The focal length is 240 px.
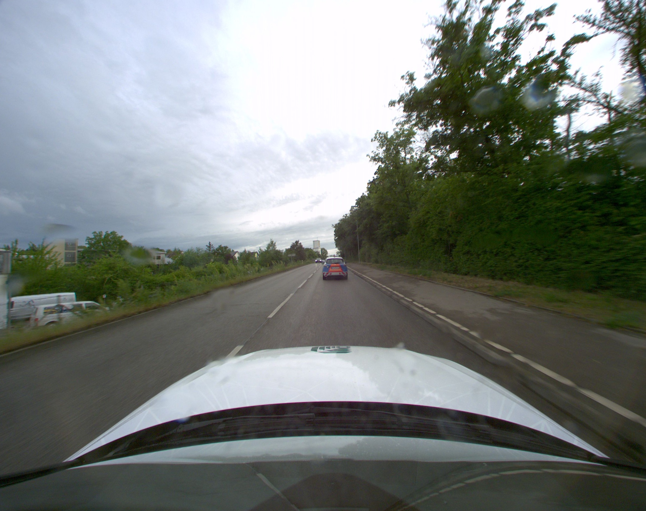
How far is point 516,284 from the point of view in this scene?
834 cm

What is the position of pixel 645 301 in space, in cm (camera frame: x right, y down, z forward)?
(662, 98, 504)

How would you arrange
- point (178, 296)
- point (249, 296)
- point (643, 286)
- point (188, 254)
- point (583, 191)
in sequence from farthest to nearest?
point (188, 254)
point (249, 296)
point (178, 296)
point (583, 191)
point (643, 286)

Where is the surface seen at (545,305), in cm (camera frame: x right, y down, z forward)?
(484, 112, 536)

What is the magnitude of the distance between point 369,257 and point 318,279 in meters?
23.7

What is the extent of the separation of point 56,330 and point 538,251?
12660 mm

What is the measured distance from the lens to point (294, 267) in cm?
3752

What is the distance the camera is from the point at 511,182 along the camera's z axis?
8.43 m

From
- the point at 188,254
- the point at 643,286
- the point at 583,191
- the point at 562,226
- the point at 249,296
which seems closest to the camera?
the point at 643,286

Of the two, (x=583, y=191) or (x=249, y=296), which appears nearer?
(x=583, y=191)

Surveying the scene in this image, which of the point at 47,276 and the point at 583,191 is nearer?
the point at 583,191

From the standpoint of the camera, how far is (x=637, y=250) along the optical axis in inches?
206

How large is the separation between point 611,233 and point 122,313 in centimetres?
1317

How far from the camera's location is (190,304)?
8.56 metres

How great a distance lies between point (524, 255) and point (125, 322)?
12.0 metres

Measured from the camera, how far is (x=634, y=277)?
5195 mm

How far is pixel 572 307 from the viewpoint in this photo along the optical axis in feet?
16.3

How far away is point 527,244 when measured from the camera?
7822 millimetres

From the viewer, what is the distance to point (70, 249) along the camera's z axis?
200 feet

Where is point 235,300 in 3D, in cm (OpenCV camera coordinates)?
(-342, 172, 899)

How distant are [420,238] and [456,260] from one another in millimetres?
5057

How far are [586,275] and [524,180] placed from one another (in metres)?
3.54
